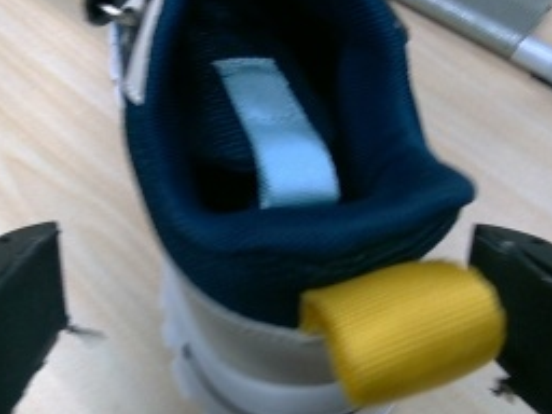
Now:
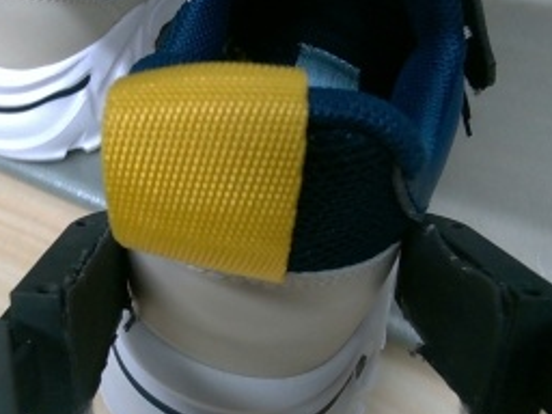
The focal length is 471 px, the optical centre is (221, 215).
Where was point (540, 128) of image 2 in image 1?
out of view
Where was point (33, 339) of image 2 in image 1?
on the gripper
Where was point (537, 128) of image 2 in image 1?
out of view
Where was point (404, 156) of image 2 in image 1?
on the gripper
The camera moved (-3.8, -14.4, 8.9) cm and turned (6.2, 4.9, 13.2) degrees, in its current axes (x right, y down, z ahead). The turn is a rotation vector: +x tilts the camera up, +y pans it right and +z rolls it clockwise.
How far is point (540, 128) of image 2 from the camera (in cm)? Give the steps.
In image 1: out of view, so can't triangulate
Estimated depth: about 19.3 cm
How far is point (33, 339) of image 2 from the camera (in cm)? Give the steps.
In image 1: it moves with the camera, so can't triangulate
Estimated depth: about 6.8 cm
